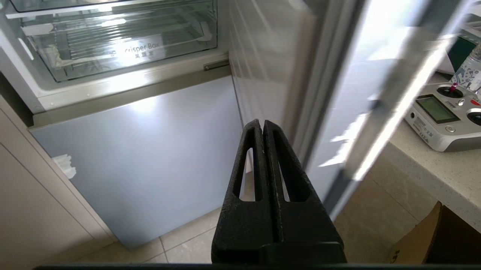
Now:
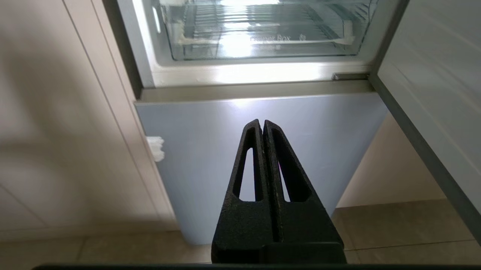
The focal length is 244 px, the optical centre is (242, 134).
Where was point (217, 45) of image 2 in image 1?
[97, 60]
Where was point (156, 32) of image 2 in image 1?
[30, 59]
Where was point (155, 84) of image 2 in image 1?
[45, 107]
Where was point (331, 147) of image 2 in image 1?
[223, 122]
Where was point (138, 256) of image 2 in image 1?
out of view
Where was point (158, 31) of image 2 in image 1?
[32, 59]
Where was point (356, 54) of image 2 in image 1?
[216, 47]
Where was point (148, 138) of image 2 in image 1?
[54, 159]
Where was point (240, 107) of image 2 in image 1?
[135, 109]
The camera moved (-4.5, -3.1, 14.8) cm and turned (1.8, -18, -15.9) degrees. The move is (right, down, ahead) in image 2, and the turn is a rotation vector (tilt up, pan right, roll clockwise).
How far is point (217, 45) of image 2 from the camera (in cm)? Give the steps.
In image 1: (97, 60)
Lens distortion: small
Without the rotation = (97, 60) rotated by (-1.8, 18, 15.9) degrees = (208, 53)
Shift in x = 208 − 217 = -9 px, too small to triangulate
Estimated depth ≈ 54.8 cm
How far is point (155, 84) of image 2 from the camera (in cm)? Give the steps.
In image 1: (45, 107)
Lens distortion: small
Without the rotation = (45, 107) rotated by (-1.8, 18, 15.9) degrees = (159, 84)
Shift in x = 159 − 155 = 4 px, too small to triangulate
Estimated depth ≈ 57.3 cm
